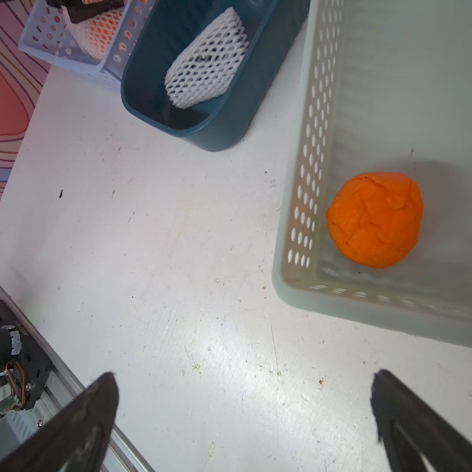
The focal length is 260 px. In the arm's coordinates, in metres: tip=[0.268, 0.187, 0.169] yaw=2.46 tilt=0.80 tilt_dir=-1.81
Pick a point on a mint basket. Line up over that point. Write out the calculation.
Mint basket: pixel (308, 163)
Where the gripper would land: (321, 337)
Offset right in the picture: about 0.008 m (measured in the arm's xy plane; from this camera angle, the point appears left of the landing spot)
Offset up in the picture: about 0.126 m
Picture right, in the arm's axes = (cos(yaw), sin(yaw)) = (cos(2.46), sin(2.46)) = (-0.777, 0.630)
Picture up, in the arm's axes = (-sin(yaw), cos(yaw)) = (-0.630, -0.777)
Move = offset right * picture right + offset up * picture up = 0.008 * (-0.777, 0.630) + 0.126 * (-0.630, -0.777) = (-0.086, -0.093) m
Target = tip + move = (0.268, 0.187) + (-0.086, -0.093) = (0.182, 0.094) m
Length of the move = sqrt((-0.086)^2 + (-0.093)^2) = 0.127 m
Lined up before moving (within 0.02 m)? 0.127 >= 0.02, so no
